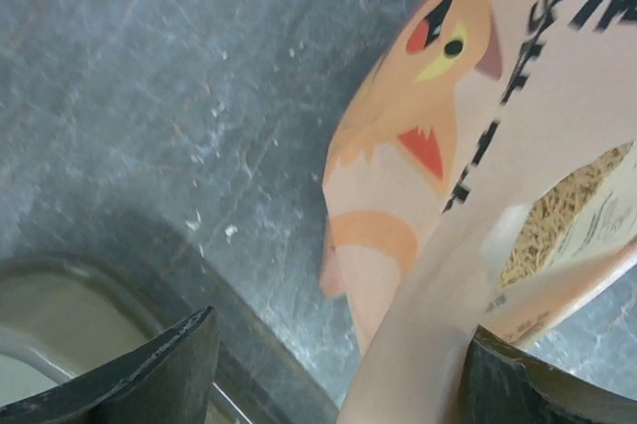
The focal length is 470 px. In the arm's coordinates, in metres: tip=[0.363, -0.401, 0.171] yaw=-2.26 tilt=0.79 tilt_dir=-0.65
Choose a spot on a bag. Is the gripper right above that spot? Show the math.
Bag: pixel (523, 82)
Spot straight below the gripper: (336, 265)
Offset right in the picture ~ 0.046 m
Offset up in the picture ~ 0.062 m
Picture right, in the arm's axes = (cos(yaw), sin(yaw)) = (cos(-2.26), sin(-2.26)) = (-0.636, -0.772)
Picture up, in the arm's axes = (-sin(yaw), cos(yaw)) = (0.772, -0.636)
Move = offset right * picture right + offset up * picture up = 0.046 * (-0.636, -0.772) + 0.062 * (0.772, -0.636) = (0.019, -0.075) m
Target = tip + move = (0.363, -0.401) + (0.019, -0.075) = (0.382, -0.476) m
Distance to move = sqrt(0.019**2 + (-0.075)**2) = 0.077 m
Lined up (within 0.02 m)? 0.077 >= 0.02, so no
